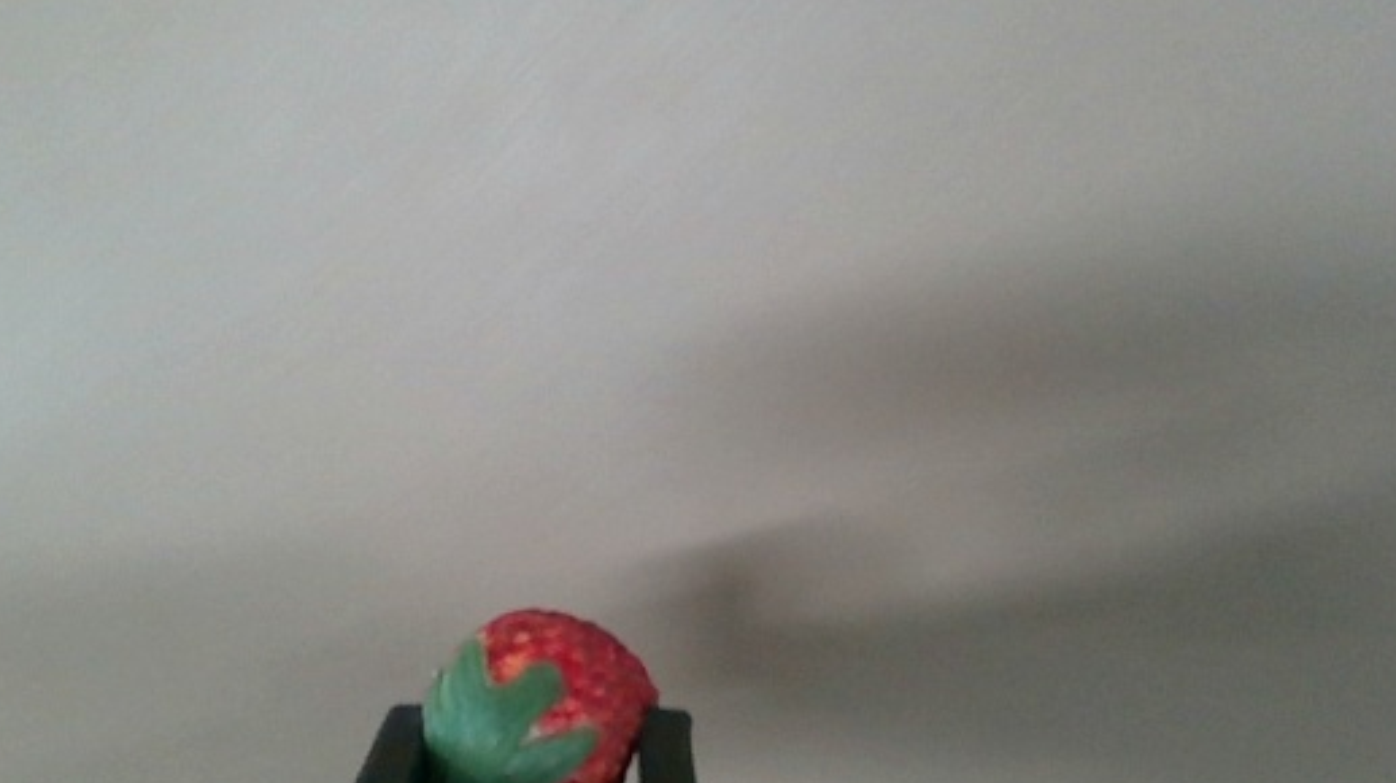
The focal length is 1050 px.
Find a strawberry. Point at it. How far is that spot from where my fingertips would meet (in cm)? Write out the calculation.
Where the fingertips would meet: pixel (542, 770), depth: about 16.4 cm
Strawberry: pixel (535, 711), depth: about 13.9 cm
Ahead = object depth - fingertip depth = 13.9 - 16.4 = -2.5 cm
Right of the fingertips: about 0.1 cm
Down from the fingertips: about -1.7 cm
Distance = sqrt(ahead^2 + right^2 + down^2) = sqrt((-2.5)^2 + 0.1^2 + (-1.7)^2) = 3.0 cm
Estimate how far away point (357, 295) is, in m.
0.23
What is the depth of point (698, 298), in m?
0.21
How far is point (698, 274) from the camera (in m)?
0.21
